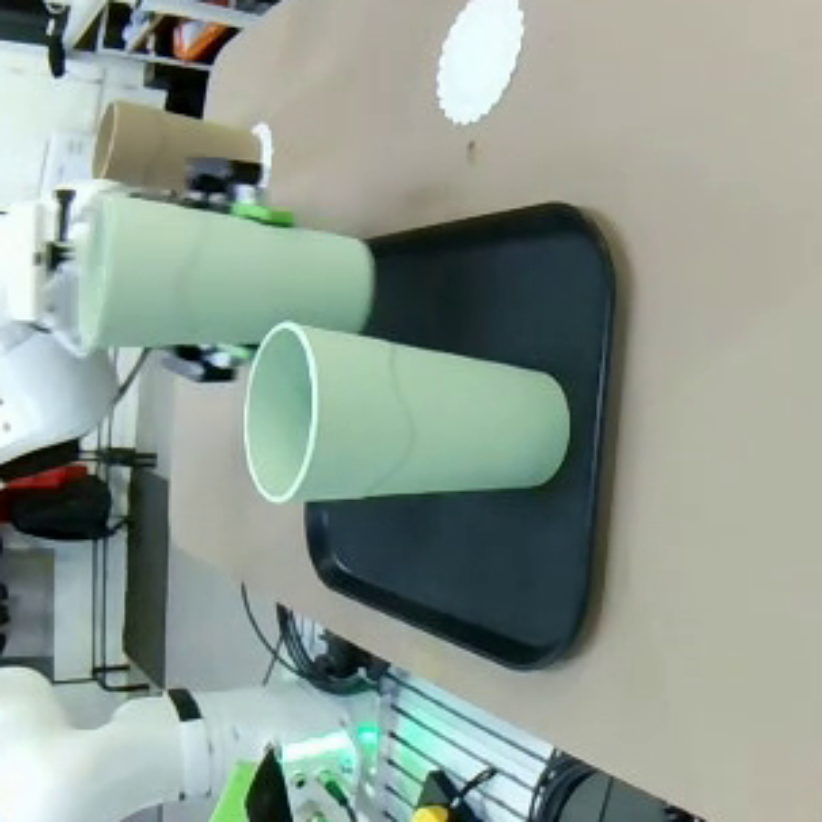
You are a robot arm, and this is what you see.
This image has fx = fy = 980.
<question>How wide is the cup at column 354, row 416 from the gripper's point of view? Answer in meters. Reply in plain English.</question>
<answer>Side to side, the width of the cup at column 354, row 416 is about 0.071 m.</answer>
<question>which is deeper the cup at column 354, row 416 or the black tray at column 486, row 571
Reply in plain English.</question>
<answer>Comparing the cup at column 354, row 416 with the black tray at column 486, row 571, the object at greater depth is the black tray.</answer>
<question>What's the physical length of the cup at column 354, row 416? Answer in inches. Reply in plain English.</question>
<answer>At its longest, the cup at column 354, row 416 measures roughly 6.8 in.</answer>
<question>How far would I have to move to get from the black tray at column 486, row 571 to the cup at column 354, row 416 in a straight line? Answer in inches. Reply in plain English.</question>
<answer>The black tray at column 486, row 571 and the cup at column 354, row 416 are 7.2 in apart.</answer>
